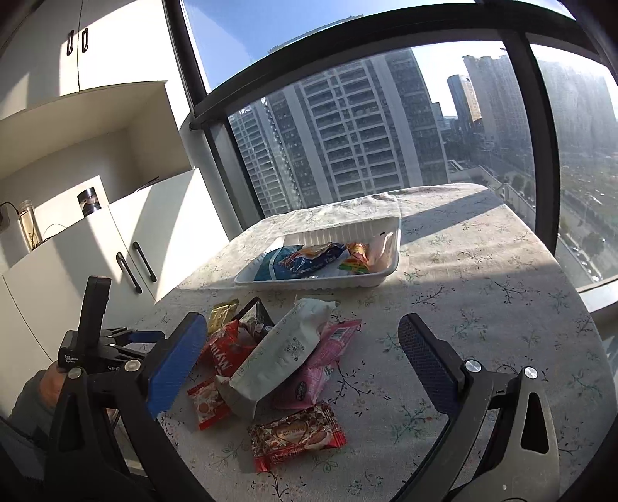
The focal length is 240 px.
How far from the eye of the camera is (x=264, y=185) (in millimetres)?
933

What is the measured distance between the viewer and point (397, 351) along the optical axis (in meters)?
0.204

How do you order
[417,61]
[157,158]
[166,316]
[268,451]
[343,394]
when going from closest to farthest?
[268,451] → [343,394] → [166,316] → [417,61] → [157,158]

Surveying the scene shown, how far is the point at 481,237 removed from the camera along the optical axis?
312mm

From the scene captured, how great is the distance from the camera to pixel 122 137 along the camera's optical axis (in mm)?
831

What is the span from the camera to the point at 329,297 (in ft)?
1.076

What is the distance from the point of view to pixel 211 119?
2.530ft

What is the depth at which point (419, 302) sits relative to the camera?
0.828 feet

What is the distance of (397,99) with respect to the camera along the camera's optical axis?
0.584m

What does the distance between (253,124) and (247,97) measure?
0.452 ft

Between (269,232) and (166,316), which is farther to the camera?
(269,232)

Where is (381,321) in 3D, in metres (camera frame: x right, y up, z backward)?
(0.091, -0.082, -0.250)

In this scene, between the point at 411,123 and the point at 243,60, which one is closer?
the point at 411,123

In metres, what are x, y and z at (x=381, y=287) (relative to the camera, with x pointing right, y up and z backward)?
(0.108, -0.052, -0.306)

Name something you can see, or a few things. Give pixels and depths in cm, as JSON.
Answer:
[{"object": "pink packet", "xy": [332, 351], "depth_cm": 21.1}, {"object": "red heart-print packet", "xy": [297, 436], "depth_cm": 14.3}, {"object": "round table", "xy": [483, 270], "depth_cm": 24.6}, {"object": "small red packet", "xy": [209, 402], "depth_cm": 19.1}, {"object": "white bag", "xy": [278, 355], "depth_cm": 19.3}]

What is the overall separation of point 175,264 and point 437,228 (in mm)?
720

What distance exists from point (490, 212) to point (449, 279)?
0.791ft

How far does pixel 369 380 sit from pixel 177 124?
37.61 inches
